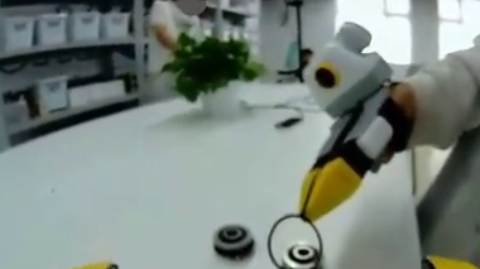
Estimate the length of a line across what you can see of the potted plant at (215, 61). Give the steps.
Physical size: about 25.5 cm
Edge pixels: (190, 100), (231, 39)
Size in the image = sqrt((231 - 190)^2 + (100 - 39)^2) = 73 px
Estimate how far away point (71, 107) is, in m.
1.90
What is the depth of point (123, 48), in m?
2.59
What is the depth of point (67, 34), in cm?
166.0
